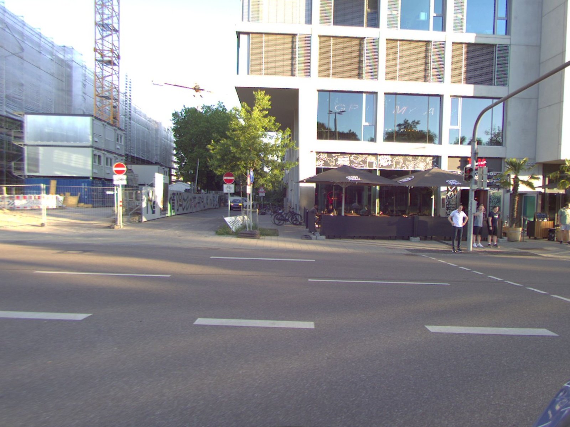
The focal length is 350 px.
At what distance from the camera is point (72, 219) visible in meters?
19.9

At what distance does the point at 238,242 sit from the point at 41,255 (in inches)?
256

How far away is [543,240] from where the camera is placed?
16.4 m

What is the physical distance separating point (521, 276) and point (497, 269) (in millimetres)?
1135

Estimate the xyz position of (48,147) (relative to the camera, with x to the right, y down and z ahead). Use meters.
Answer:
(-22.04, -5.98, 33.44)

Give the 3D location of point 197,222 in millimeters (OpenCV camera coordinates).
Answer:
(-5221, 529, 21209)

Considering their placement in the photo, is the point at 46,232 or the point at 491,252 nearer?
the point at 491,252

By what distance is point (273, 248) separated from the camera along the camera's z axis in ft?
43.4

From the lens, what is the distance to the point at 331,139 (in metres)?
21.6

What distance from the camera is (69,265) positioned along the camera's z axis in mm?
8418

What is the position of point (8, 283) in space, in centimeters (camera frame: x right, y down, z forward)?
(-493, 119, 642)

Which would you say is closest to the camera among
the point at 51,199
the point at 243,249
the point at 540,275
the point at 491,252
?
the point at 540,275

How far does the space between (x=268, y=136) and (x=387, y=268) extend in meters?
9.80

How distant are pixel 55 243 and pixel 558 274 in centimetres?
1554

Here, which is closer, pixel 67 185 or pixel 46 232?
pixel 46 232

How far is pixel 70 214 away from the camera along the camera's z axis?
21817mm

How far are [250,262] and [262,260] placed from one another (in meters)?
0.49

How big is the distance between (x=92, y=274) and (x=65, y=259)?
264 cm

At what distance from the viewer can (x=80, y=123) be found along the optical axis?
33423 mm

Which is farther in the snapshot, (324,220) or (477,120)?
(324,220)

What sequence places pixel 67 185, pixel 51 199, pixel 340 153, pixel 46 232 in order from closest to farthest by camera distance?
pixel 46 232
pixel 340 153
pixel 51 199
pixel 67 185

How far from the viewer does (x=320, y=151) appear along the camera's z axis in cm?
2193

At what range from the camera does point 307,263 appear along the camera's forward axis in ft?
31.3
